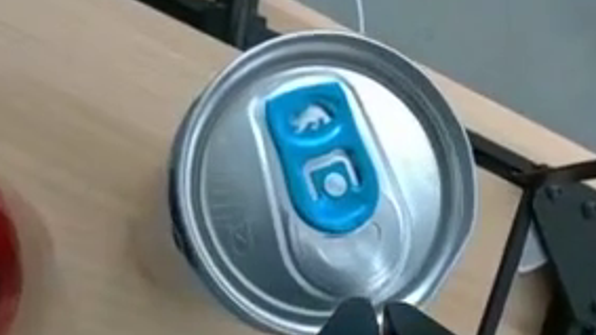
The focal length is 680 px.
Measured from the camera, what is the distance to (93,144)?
235 mm

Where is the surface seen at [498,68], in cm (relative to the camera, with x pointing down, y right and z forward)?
(-18.2, 37.2, 126.9)

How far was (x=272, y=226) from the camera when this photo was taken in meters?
0.130

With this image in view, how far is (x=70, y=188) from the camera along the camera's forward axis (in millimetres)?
231

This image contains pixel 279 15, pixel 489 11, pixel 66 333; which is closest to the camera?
pixel 66 333

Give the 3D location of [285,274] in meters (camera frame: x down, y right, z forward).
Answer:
(0.020, -0.002, 0.127)

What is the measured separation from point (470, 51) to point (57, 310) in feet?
3.731

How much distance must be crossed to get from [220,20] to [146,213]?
0.272 ft

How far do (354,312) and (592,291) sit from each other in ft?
0.794

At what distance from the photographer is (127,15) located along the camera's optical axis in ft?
0.801

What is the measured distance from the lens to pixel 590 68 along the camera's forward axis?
4.364ft

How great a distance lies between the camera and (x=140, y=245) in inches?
9.22

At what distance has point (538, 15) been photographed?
1.313 m

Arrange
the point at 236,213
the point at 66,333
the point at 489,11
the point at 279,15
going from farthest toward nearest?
the point at 489,11
the point at 279,15
the point at 66,333
the point at 236,213

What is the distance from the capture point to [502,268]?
275 mm

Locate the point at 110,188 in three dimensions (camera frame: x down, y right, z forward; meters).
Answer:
(0.007, -0.063, 0.234)

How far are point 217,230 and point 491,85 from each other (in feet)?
3.942

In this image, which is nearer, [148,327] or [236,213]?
[236,213]

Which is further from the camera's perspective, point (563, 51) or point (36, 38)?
point (563, 51)

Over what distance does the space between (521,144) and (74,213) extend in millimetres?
200

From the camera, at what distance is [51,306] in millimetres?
224

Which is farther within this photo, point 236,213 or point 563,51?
point 563,51

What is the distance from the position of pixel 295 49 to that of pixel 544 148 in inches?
8.50
